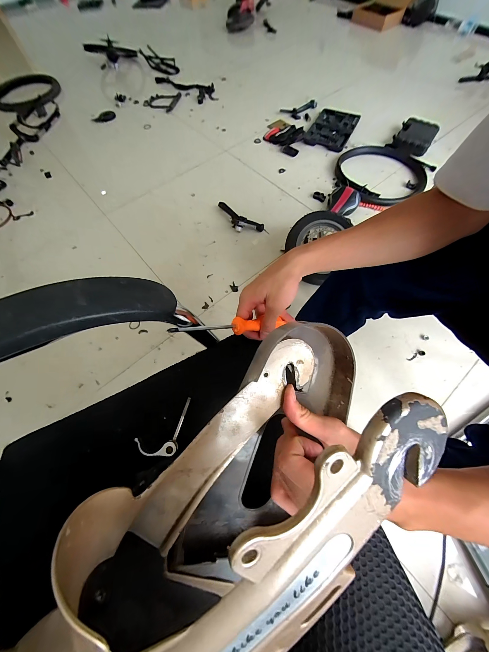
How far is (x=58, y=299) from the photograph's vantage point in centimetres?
17.9

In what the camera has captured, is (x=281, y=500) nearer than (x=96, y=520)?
No

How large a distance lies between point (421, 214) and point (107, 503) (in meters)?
0.43

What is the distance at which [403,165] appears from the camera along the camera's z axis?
47.47 inches

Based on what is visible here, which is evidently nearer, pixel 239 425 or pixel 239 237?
pixel 239 425

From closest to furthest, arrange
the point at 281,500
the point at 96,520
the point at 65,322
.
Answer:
the point at 96,520 < the point at 65,322 < the point at 281,500

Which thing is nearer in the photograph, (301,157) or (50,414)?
(50,414)

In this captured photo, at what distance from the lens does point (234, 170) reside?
1270 mm

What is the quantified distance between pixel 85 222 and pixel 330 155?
4.481 feet

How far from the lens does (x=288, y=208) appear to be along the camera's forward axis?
1.13 m

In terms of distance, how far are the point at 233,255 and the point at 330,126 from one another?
3.591 feet

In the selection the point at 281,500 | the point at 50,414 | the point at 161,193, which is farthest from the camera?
the point at 161,193

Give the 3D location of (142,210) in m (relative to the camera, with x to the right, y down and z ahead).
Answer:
(-0.504, -0.570, 1.119)

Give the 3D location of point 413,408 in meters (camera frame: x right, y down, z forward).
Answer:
(0.077, 0.038, 0.103)

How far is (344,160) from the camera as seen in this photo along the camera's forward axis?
1.23 m

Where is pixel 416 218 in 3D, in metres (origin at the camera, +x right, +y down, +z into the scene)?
(0.220, -0.137, 0.289)

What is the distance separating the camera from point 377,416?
0.342ft

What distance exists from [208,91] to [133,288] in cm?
215.8

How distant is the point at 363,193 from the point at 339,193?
4.84 inches

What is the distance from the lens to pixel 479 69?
149.7 cm

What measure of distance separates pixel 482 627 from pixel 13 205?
2.33 metres

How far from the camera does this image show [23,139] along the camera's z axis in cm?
146.9

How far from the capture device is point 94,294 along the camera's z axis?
7.48 inches
